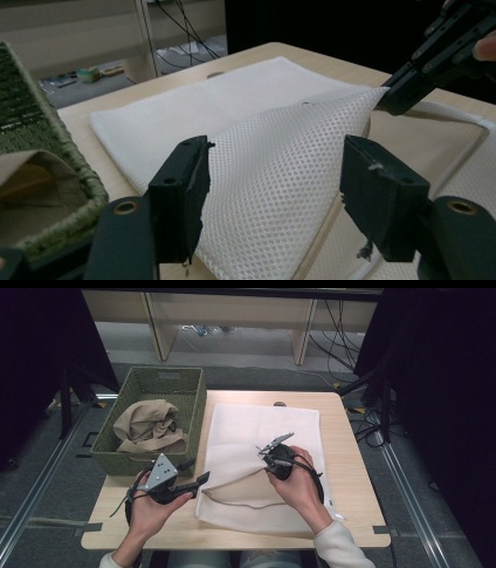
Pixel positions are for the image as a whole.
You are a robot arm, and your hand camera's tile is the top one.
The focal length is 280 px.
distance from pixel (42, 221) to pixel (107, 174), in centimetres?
7.5
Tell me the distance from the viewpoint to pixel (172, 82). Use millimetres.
525
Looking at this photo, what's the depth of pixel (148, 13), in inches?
65.4
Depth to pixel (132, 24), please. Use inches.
64.6
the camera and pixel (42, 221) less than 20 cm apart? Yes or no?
No
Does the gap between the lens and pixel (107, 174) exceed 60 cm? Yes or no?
No
